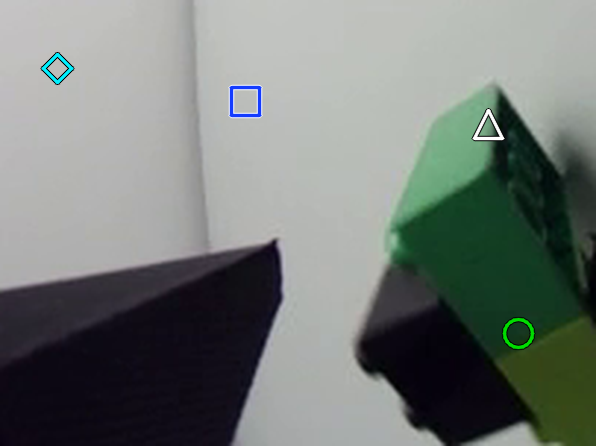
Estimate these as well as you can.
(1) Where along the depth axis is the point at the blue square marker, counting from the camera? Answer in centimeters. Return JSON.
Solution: {"result_cm": 46.5}
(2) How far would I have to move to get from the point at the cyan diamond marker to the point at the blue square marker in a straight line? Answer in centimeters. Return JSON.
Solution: {"result_cm": 29.6}
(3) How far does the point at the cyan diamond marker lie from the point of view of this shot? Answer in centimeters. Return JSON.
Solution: {"result_cm": 65.5}
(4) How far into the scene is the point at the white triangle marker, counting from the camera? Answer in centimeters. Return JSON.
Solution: {"result_cm": 11.9}
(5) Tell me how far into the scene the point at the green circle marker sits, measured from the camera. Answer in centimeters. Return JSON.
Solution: {"result_cm": 10.7}
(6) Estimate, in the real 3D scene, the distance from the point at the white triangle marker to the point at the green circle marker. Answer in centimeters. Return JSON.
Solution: {"result_cm": 3.9}
